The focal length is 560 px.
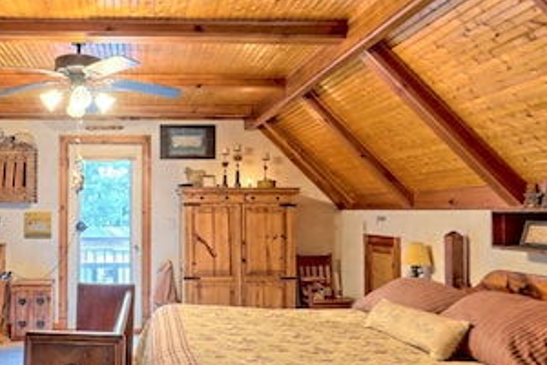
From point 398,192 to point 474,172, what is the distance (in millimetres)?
1119

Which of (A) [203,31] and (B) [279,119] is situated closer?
(A) [203,31]

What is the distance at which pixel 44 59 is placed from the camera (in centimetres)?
398

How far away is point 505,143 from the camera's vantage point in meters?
3.65

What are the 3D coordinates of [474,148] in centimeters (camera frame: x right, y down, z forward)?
(118, -20, 376)

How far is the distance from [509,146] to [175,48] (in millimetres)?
2162

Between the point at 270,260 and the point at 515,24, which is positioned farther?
the point at 270,260

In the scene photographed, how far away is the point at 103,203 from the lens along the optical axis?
20.0 feet

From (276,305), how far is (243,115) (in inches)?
82.7

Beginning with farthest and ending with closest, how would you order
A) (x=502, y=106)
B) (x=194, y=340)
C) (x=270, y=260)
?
1. (x=270, y=260)
2. (x=502, y=106)
3. (x=194, y=340)

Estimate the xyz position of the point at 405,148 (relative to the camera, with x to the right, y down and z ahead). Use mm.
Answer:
(959, -248, 4588)

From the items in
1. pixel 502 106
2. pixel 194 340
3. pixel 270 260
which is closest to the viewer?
pixel 194 340

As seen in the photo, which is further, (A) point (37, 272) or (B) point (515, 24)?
(A) point (37, 272)

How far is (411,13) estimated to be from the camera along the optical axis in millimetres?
2915

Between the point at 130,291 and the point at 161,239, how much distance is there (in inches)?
117

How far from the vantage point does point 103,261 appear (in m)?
6.06

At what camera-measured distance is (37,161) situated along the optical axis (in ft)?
19.3

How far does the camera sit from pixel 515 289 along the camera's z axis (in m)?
3.72

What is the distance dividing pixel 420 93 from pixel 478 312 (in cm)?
136

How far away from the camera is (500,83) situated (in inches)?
130

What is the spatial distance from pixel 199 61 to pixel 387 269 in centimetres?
265

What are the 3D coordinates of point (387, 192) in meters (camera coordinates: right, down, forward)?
(0.98, 0.10, 5.38)

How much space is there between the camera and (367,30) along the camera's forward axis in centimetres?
331
